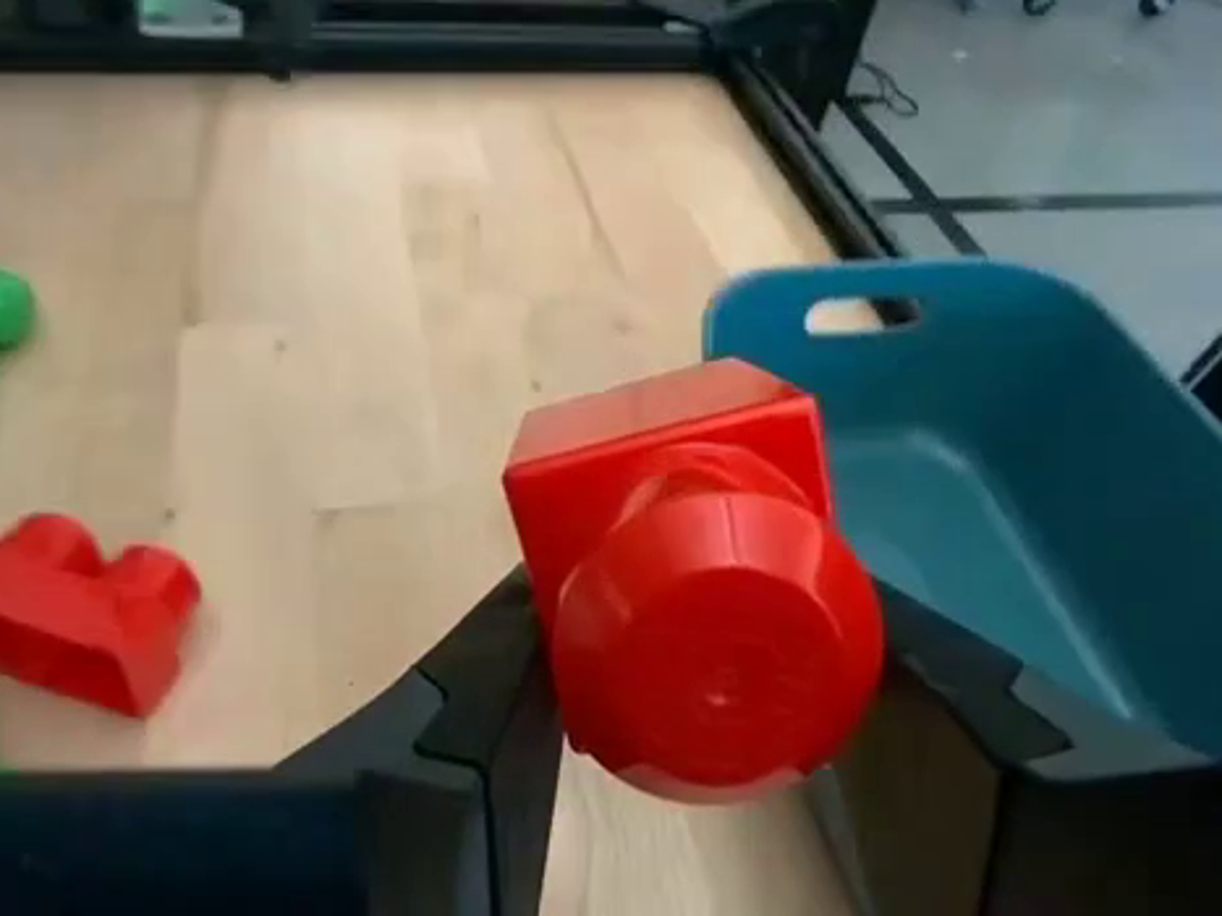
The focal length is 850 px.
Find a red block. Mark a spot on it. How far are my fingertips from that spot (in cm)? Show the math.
Where the fingertips would meet: pixel (693, 595), depth: about 10.9 cm
Red block: pixel (48, 616), depth: about 21.8 cm
Ahead = object depth - fingertip depth = 21.8 - 10.9 = 10.9 cm
Right of the fingertips: about -15.6 cm
Down from the fingertips: about 2.4 cm
Straight-line distance = sqrt(ahead^2 + right^2 + down^2) = sqrt(10.9^2 + (-15.6)^2 + 2.4^2) = 19.2 cm
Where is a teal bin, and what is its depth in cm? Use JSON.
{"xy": [1061, 506], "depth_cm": 30.1}
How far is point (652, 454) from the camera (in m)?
0.086
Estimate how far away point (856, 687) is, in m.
0.073
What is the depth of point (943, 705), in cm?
7.0
